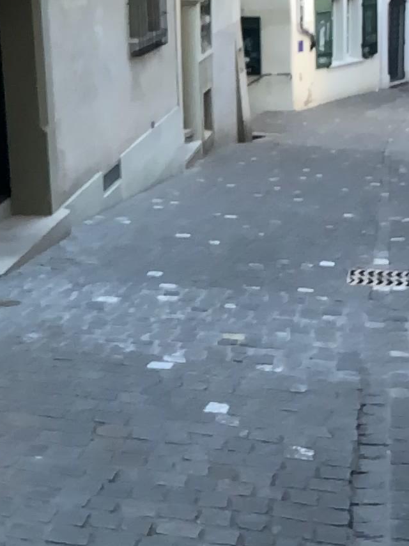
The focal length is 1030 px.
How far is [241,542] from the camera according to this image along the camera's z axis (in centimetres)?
275

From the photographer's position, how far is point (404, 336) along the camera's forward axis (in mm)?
4677

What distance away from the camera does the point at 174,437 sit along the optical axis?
3.44 metres

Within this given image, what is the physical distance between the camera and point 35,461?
317cm

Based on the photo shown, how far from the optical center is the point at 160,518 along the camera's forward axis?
9.36 ft
